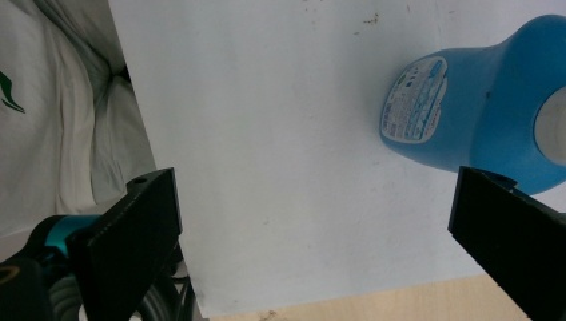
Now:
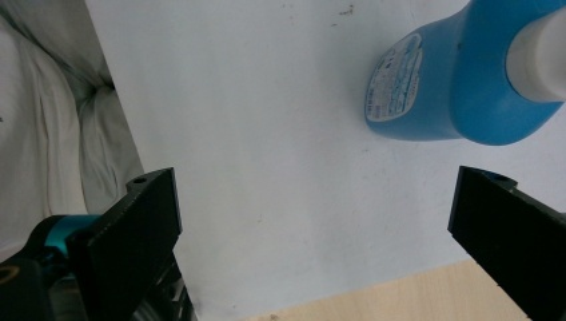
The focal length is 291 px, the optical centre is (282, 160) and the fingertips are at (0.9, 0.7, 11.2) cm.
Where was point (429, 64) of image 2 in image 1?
[453, 100]
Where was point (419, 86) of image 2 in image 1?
[440, 119]
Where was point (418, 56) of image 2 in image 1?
[442, 86]
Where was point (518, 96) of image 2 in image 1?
[542, 158]
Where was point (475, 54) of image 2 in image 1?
[504, 107]
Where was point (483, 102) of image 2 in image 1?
[506, 156]
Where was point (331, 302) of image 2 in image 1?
[329, 305]
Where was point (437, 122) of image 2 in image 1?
[454, 160]
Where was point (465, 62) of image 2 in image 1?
[492, 113]
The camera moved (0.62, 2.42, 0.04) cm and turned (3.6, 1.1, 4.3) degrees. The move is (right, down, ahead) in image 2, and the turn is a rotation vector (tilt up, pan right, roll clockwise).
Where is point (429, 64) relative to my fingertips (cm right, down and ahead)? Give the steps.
Match in image 1: (453, 100)
Lens distortion: small
Corrected for the turn = (453, 100) rotated by (-3.6, -1.1, -4.3) degrees = (439, 107)
Parallax in y = 107 - 64 = 43 px
Pixels from centre = 107 - 160 = -53 px
Depth = (focal length × move down - pixels from centre × move ahead) / parallax = (291 × 2.42 - (-53) × 0.04) / 43 = (704.22 - (-2.12)) / 43 = 706.34 / 43 = 16.4 cm
Right of the camera = (x - centre x) × depth / focal length = (429 - 282) × 16.4 / 291 = 8.3 cm
Down from the camera = (y - centre y) × depth / focal length = (64 - 160) × 16.4 / 291 = -5.4 cm
Offset = (right, down, depth) - fingertips = (8.3, -5.4, 16.4) - (0.9, 0.7, 11.2) = (7.4, -6.1, 5.2) cm
If I closed now, would that point be between the fingertips? no
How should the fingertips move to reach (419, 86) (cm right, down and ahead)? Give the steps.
Match in image 1: (440, 119)
Lens distortion: small
Corrected for the turn = (440, 119) rotated by (-3.6, -1.1, -4.3) degrees = (429, 127)
Parallax in y = 127 - 86 = 41 px
Pixels from centre = 127 - 160 = -33 px
Depth = (focal length × move down - pixels from centre × move ahead) / parallax = (291 × 2.42 - (-33) × 0.04) / 41 = (704.22 - (-1.32)) / 41 = 705.54 / 41 = 17.2 cm
Right of the camera = (x - centre x) × depth / focal length = (419 - 282) × 17.2 / 291 = 8.1 cm
Down from the camera = (y - centre y) × depth / focal length = (86 - 160) × 17.2 / 291 = -4.4 cm
Offset = (right, down, depth) - fingertips = (8.1, -4.4, 17.2) - (0.9, 0.7, 11.2) = (7.2, -5.1, 6.0) cm
If I closed now, would that point be between the fingertips? no
